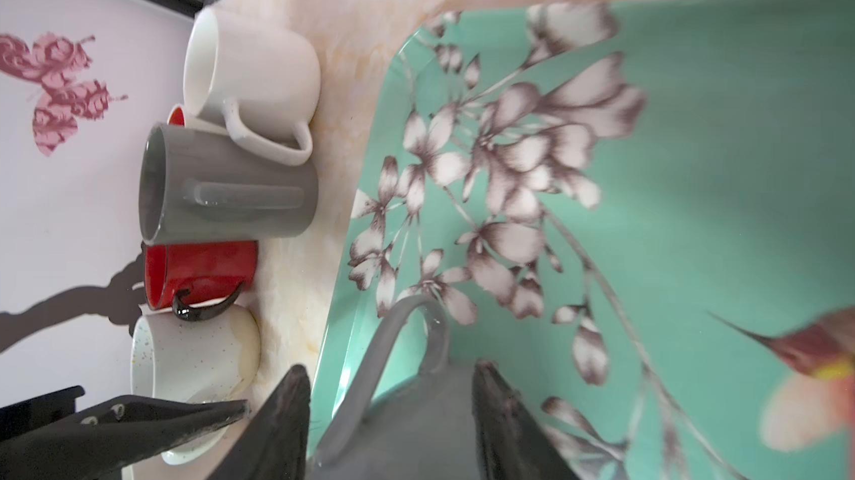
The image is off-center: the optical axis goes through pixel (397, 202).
[request] Describe the handle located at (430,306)'s position with the gripper's fingertips as the reference point: three values x, y, z in cm, camera axes x right, y down, z forward.
[reply] (2.1, 0.6, 8.4)
